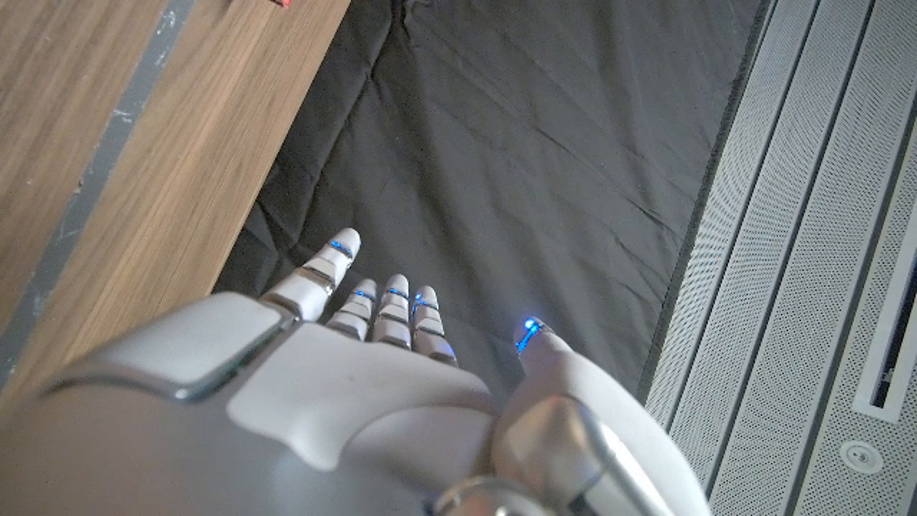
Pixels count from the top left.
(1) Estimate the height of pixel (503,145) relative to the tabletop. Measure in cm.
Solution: Its height is 30.3 cm.
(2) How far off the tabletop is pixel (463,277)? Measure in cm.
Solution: It's 33.0 cm up.
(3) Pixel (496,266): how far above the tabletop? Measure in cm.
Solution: It's 38.0 cm up.
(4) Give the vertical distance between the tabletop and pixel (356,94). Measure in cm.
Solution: Its height is 5.1 cm.
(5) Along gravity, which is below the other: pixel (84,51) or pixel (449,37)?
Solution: Pixel (84,51) is lower.
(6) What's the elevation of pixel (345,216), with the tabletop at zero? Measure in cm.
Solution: Its height is 11.1 cm.
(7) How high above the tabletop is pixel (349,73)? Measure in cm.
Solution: Its height is 3.0 cm.
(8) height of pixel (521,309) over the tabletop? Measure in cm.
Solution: Its height is 46.0 cm.
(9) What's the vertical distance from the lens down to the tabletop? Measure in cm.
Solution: The camera is at 16.1 cm.
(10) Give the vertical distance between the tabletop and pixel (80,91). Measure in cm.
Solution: It's 0.0 cm up.
